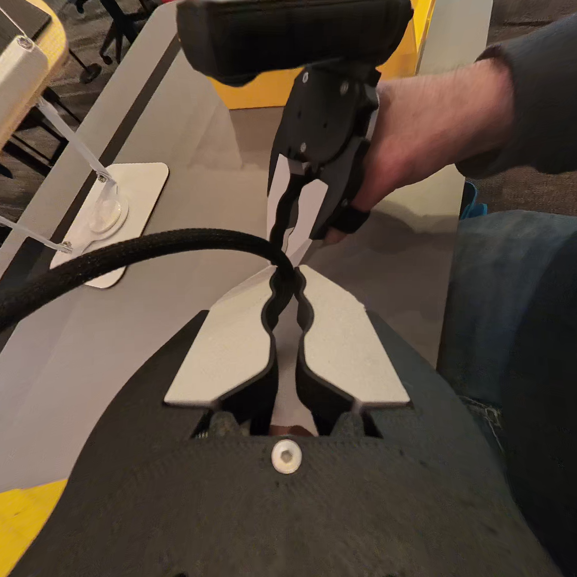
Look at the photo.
Euclidean distance the surface at x=388, y=342 to the surface at x=421, y=575: 2.0 inches
Euclidean distance the surface at x=447, y=375 to the surface at x=552, y=300: 4.2 inches
Euclidean distance the surface at x=537, y=191 to the surface at x=101, y=545: 51.7 inches
the surface at x=447, y=375 range from camera: 9.3 inches
lens-to-surface at x=421, y=575 distance: 1.4 inches
which nearer the surface at x=552, y=300 or the surface at x=388, y=342: the surface at x=388, y=342
the surface at x=275, y=55 camera range: 4.4 inches
camera range to the surface at x=101, y=545: 1.5 inches
